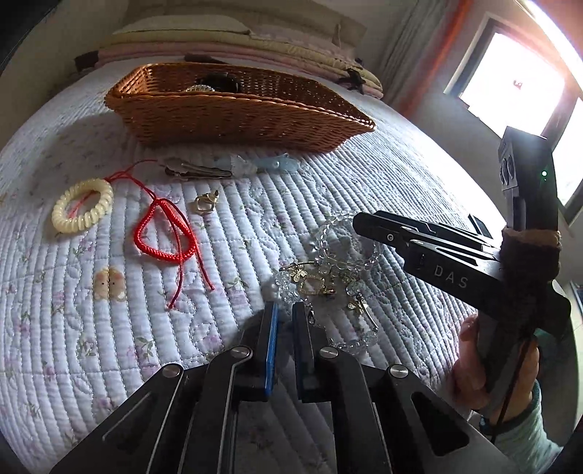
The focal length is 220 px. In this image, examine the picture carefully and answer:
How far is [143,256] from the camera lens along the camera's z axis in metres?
0.113

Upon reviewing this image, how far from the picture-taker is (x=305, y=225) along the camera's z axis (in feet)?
0.572

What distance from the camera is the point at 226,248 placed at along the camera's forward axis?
0.137 m

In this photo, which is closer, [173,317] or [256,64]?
[173,317]

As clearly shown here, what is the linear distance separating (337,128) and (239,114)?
0.343 feet

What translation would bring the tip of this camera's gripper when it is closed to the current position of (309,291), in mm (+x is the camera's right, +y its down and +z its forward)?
(14, -9, 8)

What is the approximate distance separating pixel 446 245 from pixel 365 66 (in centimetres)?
249.6

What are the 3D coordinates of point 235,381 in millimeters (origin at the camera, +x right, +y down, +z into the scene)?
(-17, 44, 64)

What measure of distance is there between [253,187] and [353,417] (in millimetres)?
172

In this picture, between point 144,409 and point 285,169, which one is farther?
point 285,169

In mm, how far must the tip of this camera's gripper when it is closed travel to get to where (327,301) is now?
27

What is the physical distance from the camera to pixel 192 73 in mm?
225

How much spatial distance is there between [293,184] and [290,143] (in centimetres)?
6.8

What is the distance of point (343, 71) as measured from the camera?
1018mm

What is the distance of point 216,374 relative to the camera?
64mm

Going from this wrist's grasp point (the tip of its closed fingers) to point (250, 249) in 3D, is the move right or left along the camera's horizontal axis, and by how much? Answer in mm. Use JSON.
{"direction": "left", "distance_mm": 23}

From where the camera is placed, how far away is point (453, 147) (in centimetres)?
133.9

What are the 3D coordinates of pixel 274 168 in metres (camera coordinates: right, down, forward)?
(-0.011, -0.074, 0.199)

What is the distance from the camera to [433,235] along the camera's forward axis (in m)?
0.160

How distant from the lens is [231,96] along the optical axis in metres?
0.146

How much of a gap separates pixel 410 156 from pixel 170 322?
1.792ft

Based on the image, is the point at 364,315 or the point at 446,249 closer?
the point at 446,249

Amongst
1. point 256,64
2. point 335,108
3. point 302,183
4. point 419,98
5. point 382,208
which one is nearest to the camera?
point 302,183

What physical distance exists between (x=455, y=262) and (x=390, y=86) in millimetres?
2352

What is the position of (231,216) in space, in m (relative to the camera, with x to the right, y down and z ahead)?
(-0.039, -0.024, 0.156)

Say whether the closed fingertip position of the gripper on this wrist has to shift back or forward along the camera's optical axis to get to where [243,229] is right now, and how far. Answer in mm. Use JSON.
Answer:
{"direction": "forward", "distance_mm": 22}

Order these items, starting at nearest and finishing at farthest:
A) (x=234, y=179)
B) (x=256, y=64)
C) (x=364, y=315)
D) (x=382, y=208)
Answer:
(x=364, y=315), (x=234, y=179), (x=382, y=208), (x=256, y=64)
